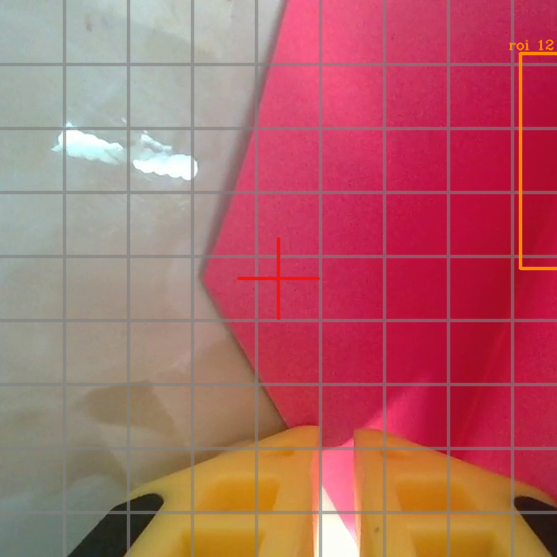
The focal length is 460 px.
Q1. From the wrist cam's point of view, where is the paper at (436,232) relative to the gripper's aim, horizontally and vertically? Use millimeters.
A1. right: 19 / up: 42

